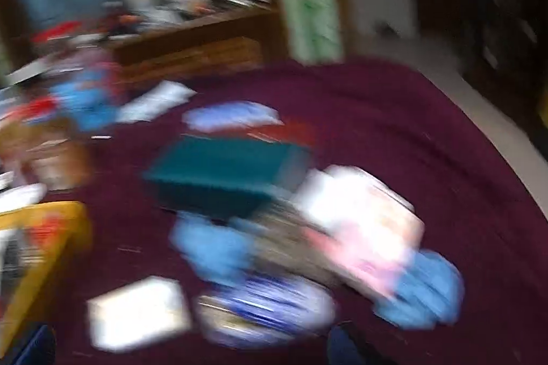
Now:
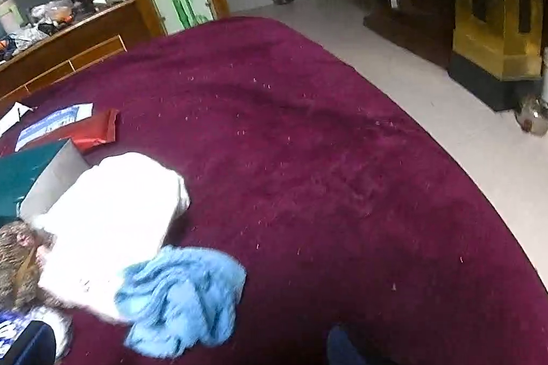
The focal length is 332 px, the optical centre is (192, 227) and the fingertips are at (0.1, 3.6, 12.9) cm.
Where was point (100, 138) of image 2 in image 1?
[312, 148]
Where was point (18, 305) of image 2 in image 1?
[280, 273]
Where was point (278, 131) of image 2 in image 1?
[451, 184]
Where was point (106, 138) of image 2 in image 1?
[317, 150]
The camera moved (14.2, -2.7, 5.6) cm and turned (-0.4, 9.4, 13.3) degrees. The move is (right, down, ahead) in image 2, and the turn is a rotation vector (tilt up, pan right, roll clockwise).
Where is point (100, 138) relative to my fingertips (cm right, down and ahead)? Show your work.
In image 1: (312, 148)
Lens distortion: small
With the camera's turn undone = (312, 148) rotated by (0.4, -9.4, -13.3) degrees = (234, 130)
Parallax in x = 234 − 100 = 134 px
Pixels from centre = 234 − 192 = 42 px
Depth = (focal length × move right − pixels from centre × move ahead) ÷ parallax = (332 × 14.2 − 42 × 5.6) ÷ 134 = (4714.4 − 235.2) ÷ 134 = 4479.2 ÷ 134 = 33.4 cm
Right of the camera ≈ -9.8 cm
Down from the camera ≈ -9.4 cm
From the fingertips = (right, down, depth) − fingertips = (-9.8, -9.4, 33.4) − (0.1, 3.6, 12.9) = (-9.9, -13.0, 20.5) cm
Between the fingers? no
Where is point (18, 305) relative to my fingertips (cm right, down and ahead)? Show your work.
In image 1: (280, 273)
Lens distortion: too large to triangulate
Estimated depth ≈ 17.3 cm
Right of the camera ≈ -10.3 cm
Down from the camera ≈ 4.6 cm
From the fingertips = (right, down, depth) − fingertips = (-10.3, 4.6, 17.3) − (0.1, 3.6, 12.9) = (-10.4, 1.0, 4.4) cm
Between the fingers? no
